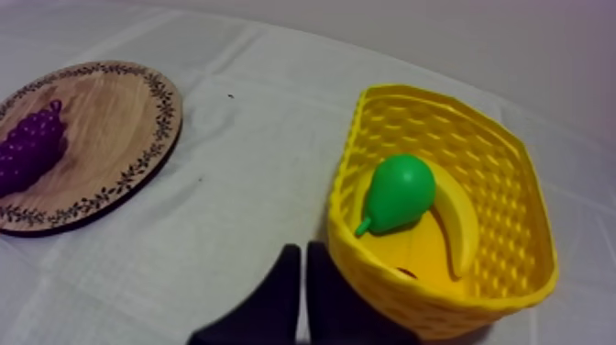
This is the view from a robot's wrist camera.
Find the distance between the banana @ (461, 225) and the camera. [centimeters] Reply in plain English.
The camera is separated from the banana @ (461, 225) by 32.8 centimeters.
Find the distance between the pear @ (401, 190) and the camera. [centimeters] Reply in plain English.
The camera is separated from the pear @ (401, 190) by 31.5 centimeters.
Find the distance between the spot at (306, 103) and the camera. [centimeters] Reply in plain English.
The camera is separated from the spot at (306, 103) by 46.6 centimeters.
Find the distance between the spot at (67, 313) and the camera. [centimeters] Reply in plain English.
The camera is separated from the spot at (67, 313) by 21.8 centimeters.
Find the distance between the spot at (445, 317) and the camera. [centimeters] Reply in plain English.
The camera is separated from the spot at (445, 317) by 19.9 centimeters.
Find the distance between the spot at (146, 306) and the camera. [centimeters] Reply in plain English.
The camera is separated from the spot at (146, 306) by 24.3 centimeters.
